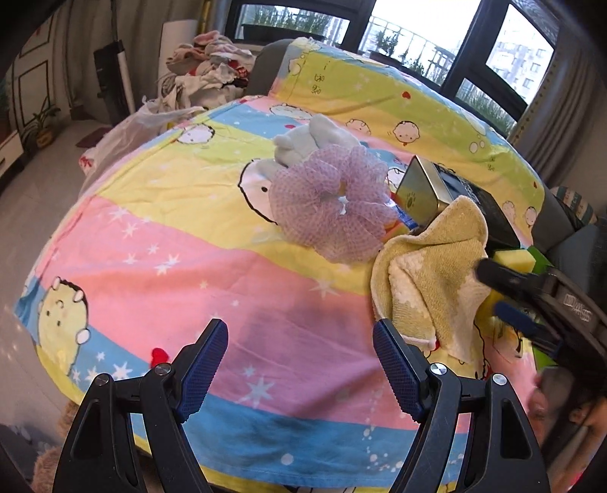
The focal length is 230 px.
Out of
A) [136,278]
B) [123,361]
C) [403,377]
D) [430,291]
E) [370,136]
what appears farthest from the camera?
[370,136]

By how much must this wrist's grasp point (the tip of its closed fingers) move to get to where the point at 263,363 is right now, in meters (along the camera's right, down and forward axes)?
(-0.025, 0.035, 0.015)

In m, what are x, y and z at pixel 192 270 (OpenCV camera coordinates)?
(-0.087, 0.008, 0.173)

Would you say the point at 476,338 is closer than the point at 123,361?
No

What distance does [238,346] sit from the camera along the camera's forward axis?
14.8cm

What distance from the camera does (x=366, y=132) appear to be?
1.690 ft

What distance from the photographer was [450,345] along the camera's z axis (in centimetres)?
17.9

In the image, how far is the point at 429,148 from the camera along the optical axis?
0.501 meters

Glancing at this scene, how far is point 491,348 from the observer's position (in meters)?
0.199

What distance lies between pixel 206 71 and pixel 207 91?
60 millimetres

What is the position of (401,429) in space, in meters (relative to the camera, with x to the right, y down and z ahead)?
(0.073, 0.125, 0.127)

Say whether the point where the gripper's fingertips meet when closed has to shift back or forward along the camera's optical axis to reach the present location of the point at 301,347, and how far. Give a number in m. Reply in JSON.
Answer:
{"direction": "forward", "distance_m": 0.030}

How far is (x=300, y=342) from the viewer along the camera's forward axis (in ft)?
0.534

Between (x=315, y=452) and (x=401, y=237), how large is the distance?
186 mm

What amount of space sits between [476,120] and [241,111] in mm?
696

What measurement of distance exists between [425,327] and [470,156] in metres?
0.600

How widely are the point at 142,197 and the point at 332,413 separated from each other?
0.863ft

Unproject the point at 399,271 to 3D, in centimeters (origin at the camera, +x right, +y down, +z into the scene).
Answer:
(8.6, 1.0, 19.1)

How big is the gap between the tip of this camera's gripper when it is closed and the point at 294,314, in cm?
4.8

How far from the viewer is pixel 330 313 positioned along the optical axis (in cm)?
18.6

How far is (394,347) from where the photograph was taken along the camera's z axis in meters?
0.088

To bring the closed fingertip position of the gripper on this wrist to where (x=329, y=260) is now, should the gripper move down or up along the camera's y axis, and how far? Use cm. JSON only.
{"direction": "up", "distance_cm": 3.4}

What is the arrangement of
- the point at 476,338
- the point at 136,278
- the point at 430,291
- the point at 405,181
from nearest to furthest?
the point at 136,278 → the point at 430,291 → the point at 476,338 → the point at 405,181

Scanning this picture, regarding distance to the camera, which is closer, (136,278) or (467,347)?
(136,278)

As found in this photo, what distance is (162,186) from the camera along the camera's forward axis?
21.7cm

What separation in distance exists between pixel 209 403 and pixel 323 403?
7.3cm

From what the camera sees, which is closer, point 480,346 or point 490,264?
point 490,264
